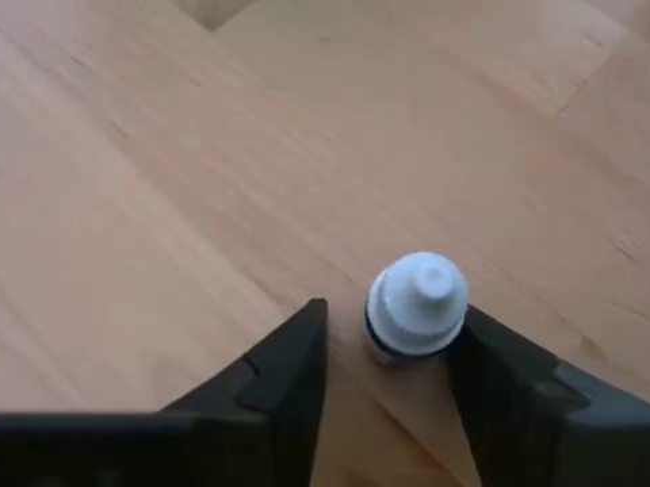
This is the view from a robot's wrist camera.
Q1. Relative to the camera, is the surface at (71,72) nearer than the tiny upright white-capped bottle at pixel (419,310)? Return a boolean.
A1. false

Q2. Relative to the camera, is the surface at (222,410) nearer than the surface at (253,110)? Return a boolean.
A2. true

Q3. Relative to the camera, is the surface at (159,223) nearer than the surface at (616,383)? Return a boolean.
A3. false

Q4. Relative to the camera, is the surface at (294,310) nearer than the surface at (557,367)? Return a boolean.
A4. false

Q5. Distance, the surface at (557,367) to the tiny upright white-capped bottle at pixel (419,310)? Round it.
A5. I'd say 2cm.

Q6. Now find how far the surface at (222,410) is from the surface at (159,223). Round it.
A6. Straight line: 7cm.

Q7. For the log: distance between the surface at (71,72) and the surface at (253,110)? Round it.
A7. Roughly 6cm in a straight line.

